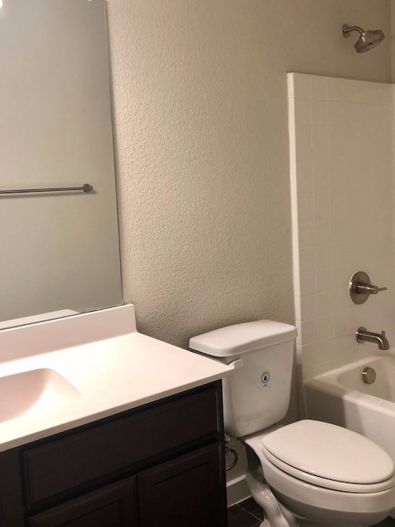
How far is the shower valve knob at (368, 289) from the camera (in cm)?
257.4
